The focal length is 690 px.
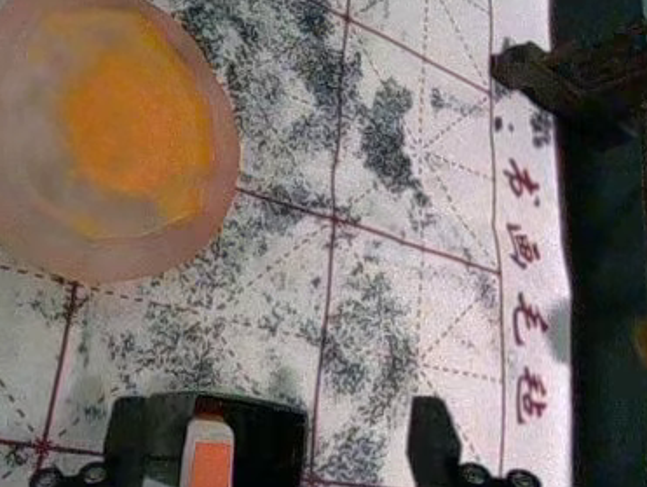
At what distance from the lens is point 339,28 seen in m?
0.312

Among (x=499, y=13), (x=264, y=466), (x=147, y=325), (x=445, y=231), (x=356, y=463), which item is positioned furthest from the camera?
(x=499, y=13)

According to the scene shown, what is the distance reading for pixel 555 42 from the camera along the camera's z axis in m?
0.418

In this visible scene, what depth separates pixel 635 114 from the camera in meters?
0.358

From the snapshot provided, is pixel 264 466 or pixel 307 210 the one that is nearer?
pixel 264 466

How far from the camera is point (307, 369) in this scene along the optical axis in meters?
0.263

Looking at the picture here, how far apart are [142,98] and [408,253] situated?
0.137 m

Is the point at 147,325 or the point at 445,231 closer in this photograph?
the point at 147,325

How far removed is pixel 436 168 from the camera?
331mm

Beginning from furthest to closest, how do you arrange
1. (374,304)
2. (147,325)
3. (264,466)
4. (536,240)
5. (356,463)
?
1. (536,240)
2. (374,304)
3. (356,463)
4. (147,325)
5. (264,466)

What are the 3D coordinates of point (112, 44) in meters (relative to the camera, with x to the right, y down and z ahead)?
(-0.072, -0.068, 0.224)

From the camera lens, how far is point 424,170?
327 millimetres

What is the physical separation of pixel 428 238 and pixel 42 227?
0.576 ft

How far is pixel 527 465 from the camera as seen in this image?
32.2 cm

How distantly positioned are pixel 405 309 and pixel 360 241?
0.036 metres

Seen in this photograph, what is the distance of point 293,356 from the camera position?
0.261 metres

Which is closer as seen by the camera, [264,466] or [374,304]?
[264,466]

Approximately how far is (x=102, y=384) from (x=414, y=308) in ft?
0.462

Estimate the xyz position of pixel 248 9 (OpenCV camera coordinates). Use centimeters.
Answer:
(-3.1, -9.8, 28.2)

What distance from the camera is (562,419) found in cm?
34.3

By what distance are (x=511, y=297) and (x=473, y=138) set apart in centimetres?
8.1

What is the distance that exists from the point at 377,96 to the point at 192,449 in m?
0.206

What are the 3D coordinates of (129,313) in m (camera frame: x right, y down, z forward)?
(-0.065, 0.023, 0.225)
